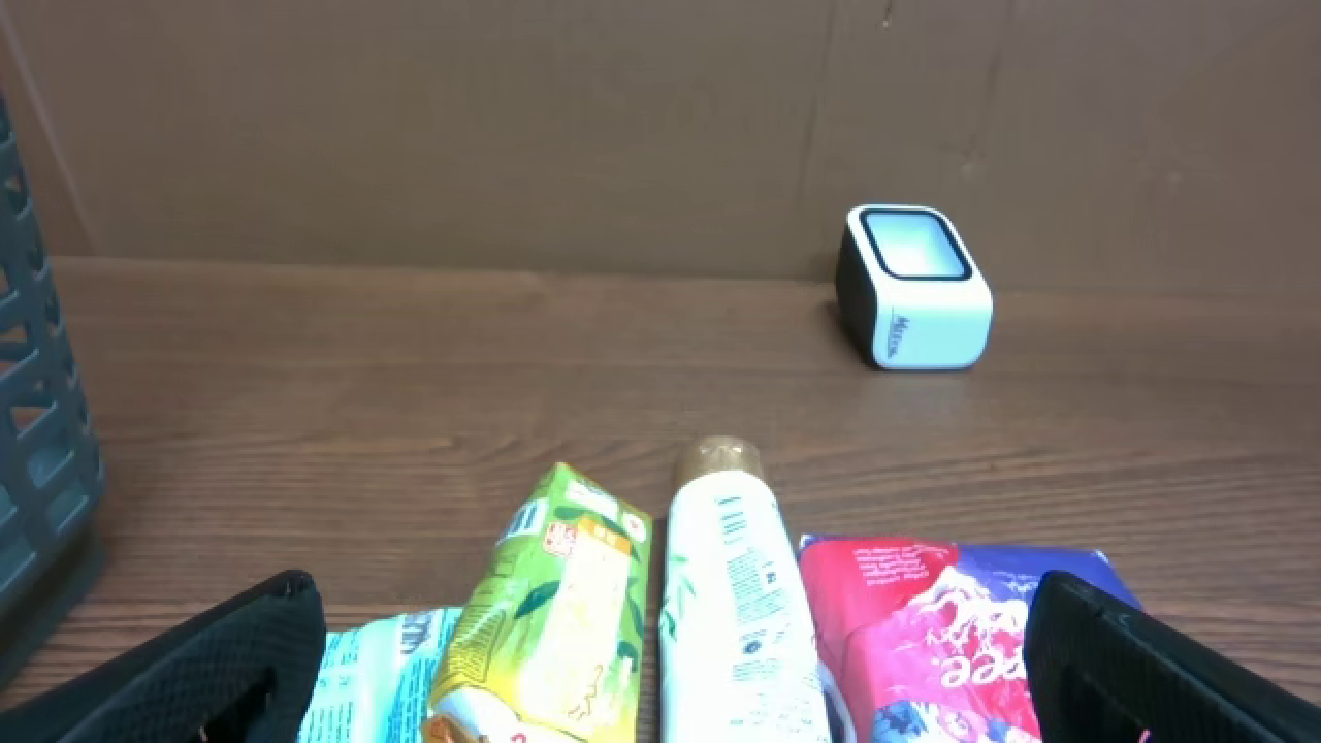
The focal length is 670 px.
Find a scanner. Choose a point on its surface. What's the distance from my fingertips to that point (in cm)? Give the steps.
Where the fingertips would meet: at (656, 610), depth ≈ 9.5 cm
Scanner: at (913, 285), depth ≈ 48.0 cm
Forward = object depth − fingertip depth = 48.0 − 9.5 = 38.5 cm
Right of the fingertips ≈ 18.0 cm
Down from the fingertips ≈ -9.6 cm
Straight-line distance = √(forward² + right² + down²) = √(38.5² + 18.0² + (-9.6)²) = 43.6 cm
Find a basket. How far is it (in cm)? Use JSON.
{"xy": [42, 415], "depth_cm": 24.7}
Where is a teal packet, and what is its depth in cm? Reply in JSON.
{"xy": [374, 671], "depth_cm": 23.8}
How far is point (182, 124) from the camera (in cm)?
55.9
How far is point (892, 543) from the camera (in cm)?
26.5
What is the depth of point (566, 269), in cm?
62.7
